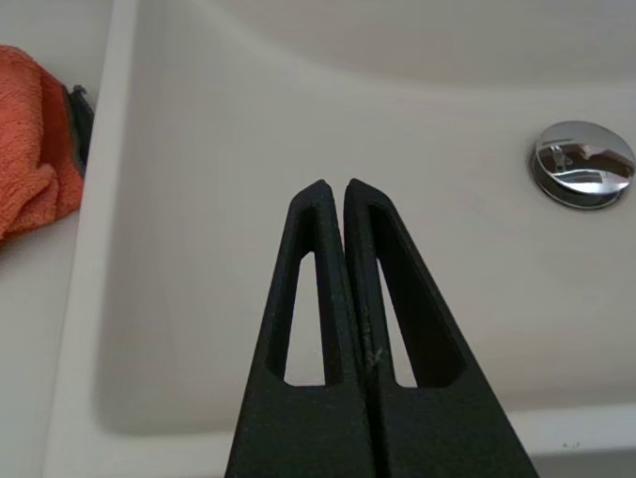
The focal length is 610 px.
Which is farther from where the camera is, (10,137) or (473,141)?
(473,141)

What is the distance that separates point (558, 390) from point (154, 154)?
0.25 m

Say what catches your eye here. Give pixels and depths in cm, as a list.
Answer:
- chrome drain plug (582, 163): 42.8 cm

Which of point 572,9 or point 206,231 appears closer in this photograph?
point 206,231

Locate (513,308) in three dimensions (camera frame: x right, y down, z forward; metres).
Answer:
(0.114, 0.040, 0.365)

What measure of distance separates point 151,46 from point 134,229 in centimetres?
12.7

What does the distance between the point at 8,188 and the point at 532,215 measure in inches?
12.43

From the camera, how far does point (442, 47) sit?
46.0cm

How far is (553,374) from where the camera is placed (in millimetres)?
340

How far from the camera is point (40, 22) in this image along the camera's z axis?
16.67 inches

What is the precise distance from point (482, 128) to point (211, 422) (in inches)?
11.87

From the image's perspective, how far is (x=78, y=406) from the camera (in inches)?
8.69

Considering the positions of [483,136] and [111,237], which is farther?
[483,136]

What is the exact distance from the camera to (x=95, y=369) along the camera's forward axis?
228mm

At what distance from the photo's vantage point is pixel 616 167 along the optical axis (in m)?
0.42

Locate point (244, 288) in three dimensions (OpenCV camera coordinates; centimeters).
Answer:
(-4.0, 2.7, 33.3)

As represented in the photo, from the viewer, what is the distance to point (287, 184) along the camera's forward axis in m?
0.40

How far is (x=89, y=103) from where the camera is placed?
14.95 inches
